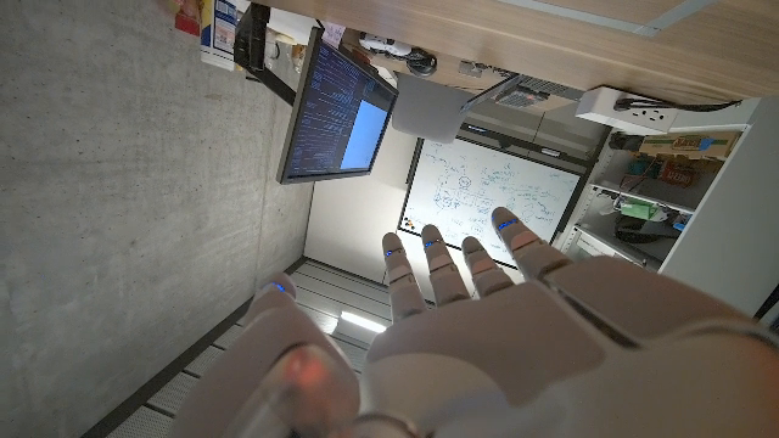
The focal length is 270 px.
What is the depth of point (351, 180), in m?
2.52
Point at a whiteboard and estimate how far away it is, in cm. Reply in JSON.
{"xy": [471, 178], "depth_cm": 206.9}
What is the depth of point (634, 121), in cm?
50.1
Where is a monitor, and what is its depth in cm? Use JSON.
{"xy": [345, 99], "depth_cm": 86.2}
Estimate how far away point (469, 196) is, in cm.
211.1
